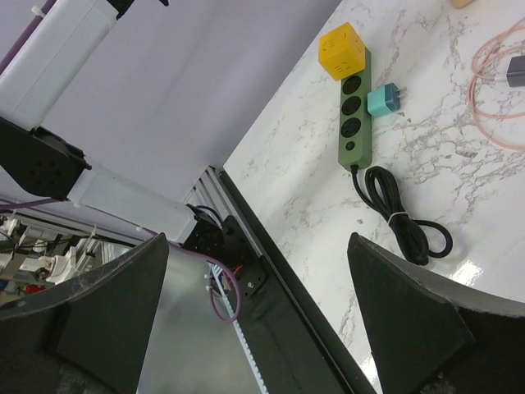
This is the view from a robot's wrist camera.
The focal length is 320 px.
Q: Determine whether the green power strip near x=354, y=116 is positioned to the right of the gripper in the frame.
A: yes
Q: Advance the TCP 7 inches along its approach direction: would it remain short of the green power strip near x=354, y=116?
A: yes
